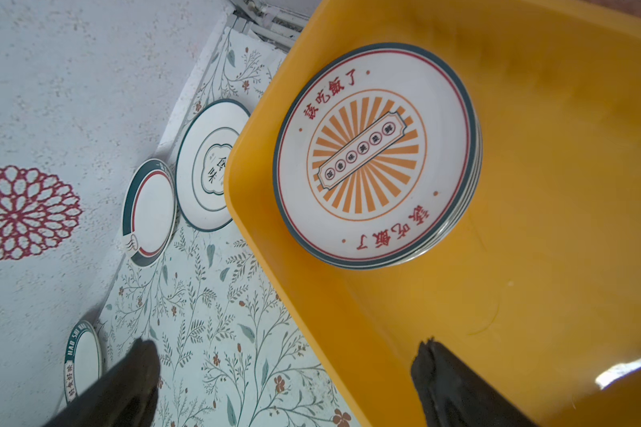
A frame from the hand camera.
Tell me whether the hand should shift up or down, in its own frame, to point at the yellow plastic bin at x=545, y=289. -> down
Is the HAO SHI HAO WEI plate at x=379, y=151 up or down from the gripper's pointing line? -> up
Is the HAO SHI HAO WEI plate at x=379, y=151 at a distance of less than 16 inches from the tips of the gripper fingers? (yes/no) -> yes
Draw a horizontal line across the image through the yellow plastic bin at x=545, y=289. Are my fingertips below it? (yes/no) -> yes
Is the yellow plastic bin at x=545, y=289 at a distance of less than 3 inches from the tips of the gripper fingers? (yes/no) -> no
